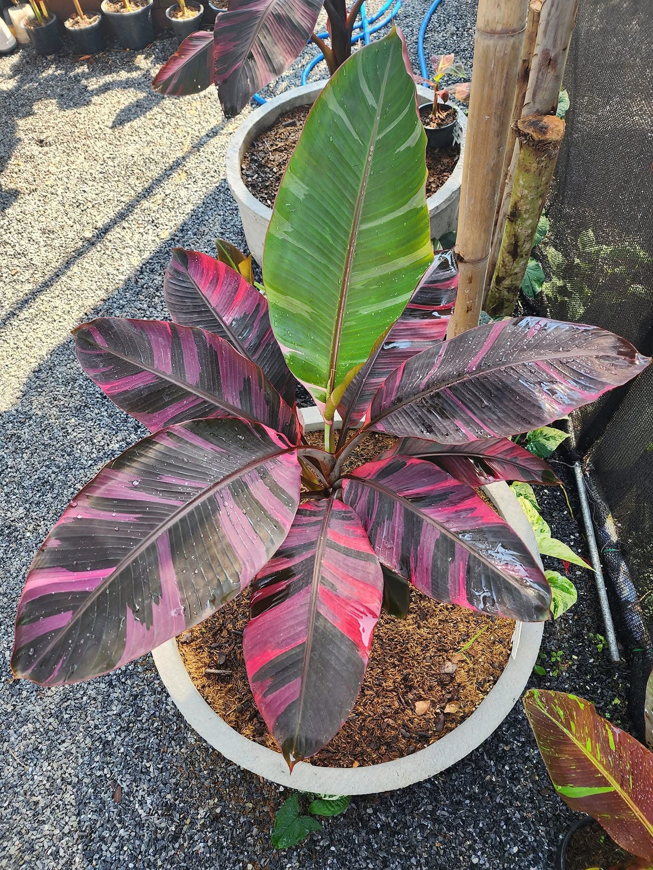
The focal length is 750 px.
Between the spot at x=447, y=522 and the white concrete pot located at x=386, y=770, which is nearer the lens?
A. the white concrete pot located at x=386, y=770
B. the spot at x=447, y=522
B
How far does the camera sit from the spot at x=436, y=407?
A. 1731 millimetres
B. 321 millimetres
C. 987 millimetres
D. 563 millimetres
C
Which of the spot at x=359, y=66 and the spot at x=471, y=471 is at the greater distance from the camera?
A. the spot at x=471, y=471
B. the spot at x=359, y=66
A
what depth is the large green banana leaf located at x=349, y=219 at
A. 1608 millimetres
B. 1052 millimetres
B
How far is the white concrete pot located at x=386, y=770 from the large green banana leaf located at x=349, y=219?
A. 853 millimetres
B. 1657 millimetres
A
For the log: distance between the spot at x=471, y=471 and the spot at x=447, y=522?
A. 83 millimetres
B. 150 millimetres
B
